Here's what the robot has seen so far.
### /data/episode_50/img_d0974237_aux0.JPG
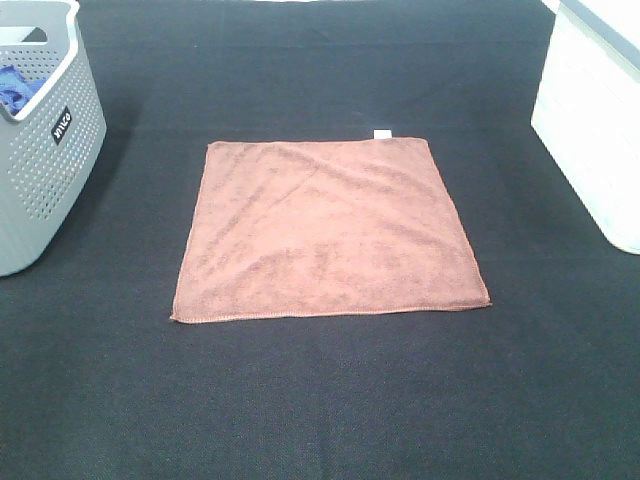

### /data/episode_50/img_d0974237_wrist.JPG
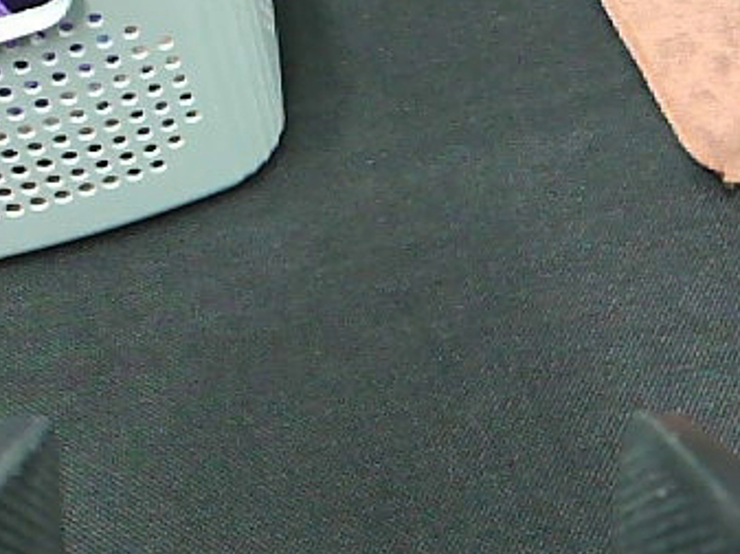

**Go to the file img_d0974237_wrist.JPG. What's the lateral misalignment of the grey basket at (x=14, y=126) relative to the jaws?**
Left 114 millimetres

